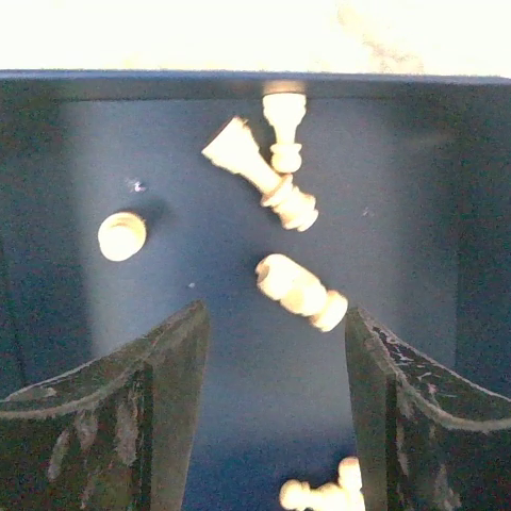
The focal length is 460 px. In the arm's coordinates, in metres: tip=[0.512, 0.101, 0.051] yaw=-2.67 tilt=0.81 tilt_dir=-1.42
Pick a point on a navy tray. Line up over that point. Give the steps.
Navy tray: at (46, 149)
Going straight down, the gripper lands at: (249, 290)
Gap right in the image ≈ -0.071 m
Gap up in the image ≈ 0.053 m
Image right, in the arm's axes = (cos(yaw), sin(yaw)) = (cos(-2.67), sin(-2.67)) = (-0.891, -0.454)
Image up, in the arm's axes = (-sin(yaw), cos(yaw)) = (0.454, -0.891)
Move = gap right × image right + gap up × image up = -0.071 × (-0.891, -0.454) + 0.053 × (0.454, -0.891) = (0.087, -0.015) m
Target = tip + move = (0.512, 0.101) + (0.087, -0.015) = (0.599, 0.086) m
Length of the move = √(0.087² + (-0.015)²) = 0.088 m
Lined up to begin with (within 0.02 m)? 0.088 ≥ 0.02, so no
